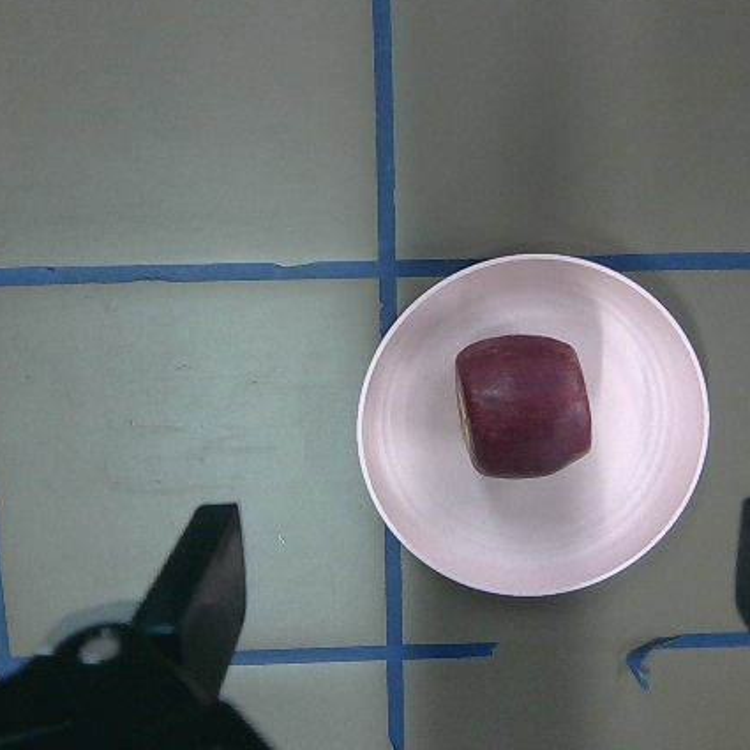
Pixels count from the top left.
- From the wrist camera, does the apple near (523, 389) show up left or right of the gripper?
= right
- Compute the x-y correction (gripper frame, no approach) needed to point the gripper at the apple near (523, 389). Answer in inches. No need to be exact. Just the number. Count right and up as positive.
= 1, -2
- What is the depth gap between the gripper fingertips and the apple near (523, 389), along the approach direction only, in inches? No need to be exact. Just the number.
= 10
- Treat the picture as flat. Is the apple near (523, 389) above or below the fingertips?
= above
